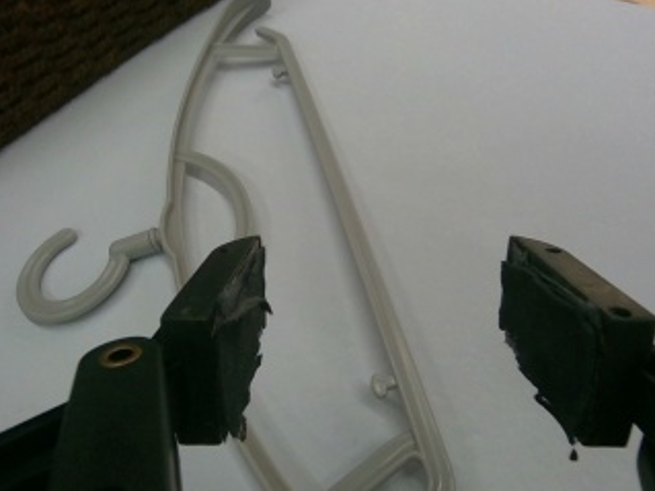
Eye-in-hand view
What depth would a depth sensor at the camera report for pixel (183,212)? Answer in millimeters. That's 266 mm.
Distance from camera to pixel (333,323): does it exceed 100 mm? yes
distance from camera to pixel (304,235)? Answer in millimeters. It's roughly 245 mm from the lens.
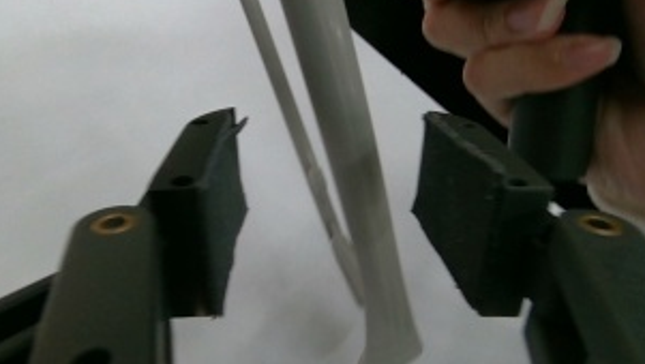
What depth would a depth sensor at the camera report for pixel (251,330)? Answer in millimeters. That's 227 mm.
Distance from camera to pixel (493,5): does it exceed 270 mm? no
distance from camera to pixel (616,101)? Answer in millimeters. It's roughly 142 mm from the lens.
